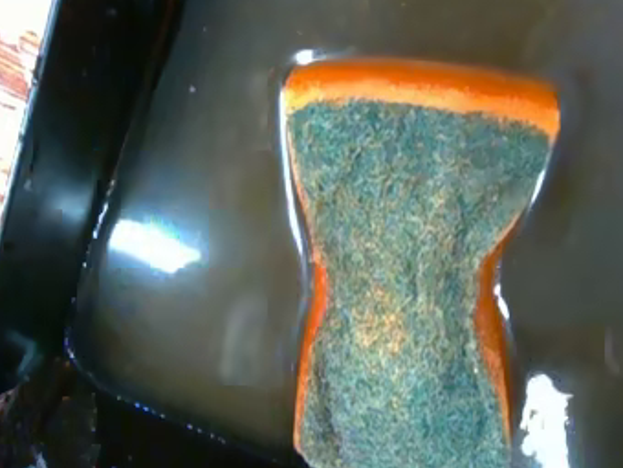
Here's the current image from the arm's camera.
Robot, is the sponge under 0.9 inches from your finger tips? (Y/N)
N.

